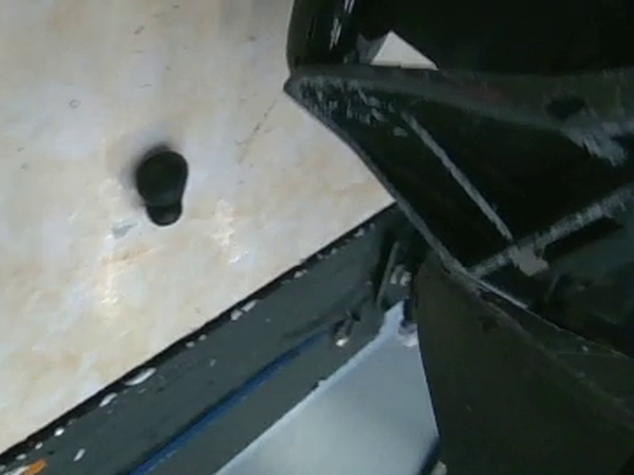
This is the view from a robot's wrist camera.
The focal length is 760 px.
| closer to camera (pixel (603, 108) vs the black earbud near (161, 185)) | pixel (603, 108) |
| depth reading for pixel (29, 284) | 23.0 cm |
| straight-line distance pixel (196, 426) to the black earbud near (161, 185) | 17.3 cm |
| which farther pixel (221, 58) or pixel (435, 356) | pixel (221, 58) |
